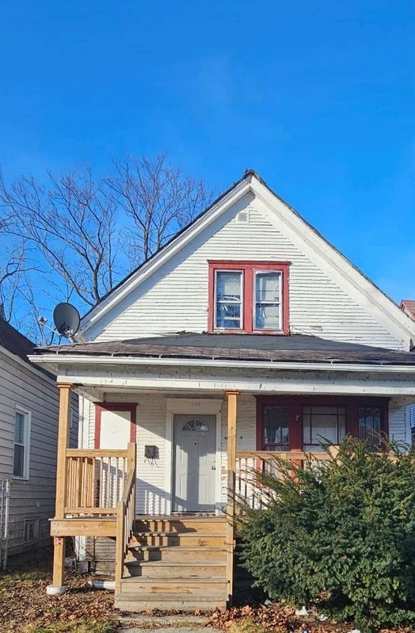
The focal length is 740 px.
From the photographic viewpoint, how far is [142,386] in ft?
36.7

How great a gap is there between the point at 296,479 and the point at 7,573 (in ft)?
18.8

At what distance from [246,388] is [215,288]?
3445 mm

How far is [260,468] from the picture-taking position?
13120 millimetres

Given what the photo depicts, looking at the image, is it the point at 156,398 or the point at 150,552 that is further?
the point at 156,398

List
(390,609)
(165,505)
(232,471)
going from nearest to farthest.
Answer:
(390,609), (232,471), (165,505)

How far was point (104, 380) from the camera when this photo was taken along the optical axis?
1121 cm

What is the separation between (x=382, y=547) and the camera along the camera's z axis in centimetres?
805

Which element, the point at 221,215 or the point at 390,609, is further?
the point at 221,215

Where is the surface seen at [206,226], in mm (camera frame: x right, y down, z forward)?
(-23, -1762, 14329)

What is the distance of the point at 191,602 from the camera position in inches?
378

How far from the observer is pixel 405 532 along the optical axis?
8.13 m

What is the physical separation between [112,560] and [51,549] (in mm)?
5722

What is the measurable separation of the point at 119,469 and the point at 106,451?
8.30ft

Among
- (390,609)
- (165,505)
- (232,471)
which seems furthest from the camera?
(165,505)

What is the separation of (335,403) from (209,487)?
9.27 feet

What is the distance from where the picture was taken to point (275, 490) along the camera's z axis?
30.0 feet

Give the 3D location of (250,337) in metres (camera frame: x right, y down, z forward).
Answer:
(0.80, 0.38, 13.67)

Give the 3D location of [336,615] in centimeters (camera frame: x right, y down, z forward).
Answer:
(149, 343, 857)

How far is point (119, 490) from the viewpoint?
11.7 meters

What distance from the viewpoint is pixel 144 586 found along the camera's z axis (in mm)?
9718

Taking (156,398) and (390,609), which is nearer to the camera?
(390,609)

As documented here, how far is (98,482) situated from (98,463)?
0.33 m
